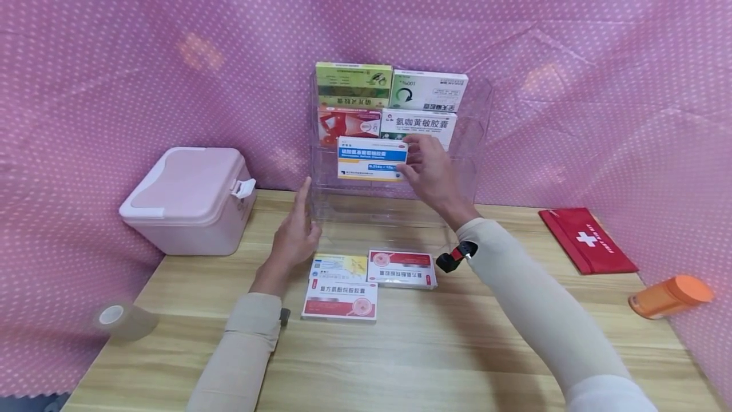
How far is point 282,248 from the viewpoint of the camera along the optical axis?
1.483 ft

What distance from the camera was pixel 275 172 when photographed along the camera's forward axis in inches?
26.54

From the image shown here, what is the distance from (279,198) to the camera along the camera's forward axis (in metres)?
0.707

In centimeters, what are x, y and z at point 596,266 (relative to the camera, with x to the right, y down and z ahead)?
(48.9, 14.5, 59.4)

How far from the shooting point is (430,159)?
42.8cm

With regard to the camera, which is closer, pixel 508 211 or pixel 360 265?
pixel 360 265

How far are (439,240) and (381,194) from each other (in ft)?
0.663

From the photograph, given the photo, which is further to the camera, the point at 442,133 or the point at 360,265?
the point at 360,265

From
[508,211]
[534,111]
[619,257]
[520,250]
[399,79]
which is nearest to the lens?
[520,250]

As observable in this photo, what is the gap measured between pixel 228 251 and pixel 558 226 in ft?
2.505

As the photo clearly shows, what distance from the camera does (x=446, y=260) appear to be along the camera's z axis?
0.427m

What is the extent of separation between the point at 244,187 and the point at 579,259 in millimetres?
741

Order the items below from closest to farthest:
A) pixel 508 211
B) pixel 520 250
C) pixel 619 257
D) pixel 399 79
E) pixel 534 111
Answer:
pixel 520 250, pixel 399 79, pixel 534 111, pixel 619 257, pixel 508 211

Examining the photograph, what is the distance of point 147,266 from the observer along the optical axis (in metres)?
0.569

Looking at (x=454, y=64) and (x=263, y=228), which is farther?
(x=263, y=228)

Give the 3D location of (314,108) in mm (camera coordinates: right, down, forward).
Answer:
(-99, -189, 479)

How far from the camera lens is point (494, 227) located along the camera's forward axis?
1.249 ft

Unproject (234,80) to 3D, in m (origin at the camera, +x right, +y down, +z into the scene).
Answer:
(-0.243, -0.247, 0.488)

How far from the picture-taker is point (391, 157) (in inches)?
19.52

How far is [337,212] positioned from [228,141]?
30.0cm

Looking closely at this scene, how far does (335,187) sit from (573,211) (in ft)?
2.036

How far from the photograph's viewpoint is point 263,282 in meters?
0.426

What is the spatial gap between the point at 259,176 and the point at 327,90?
339 mm
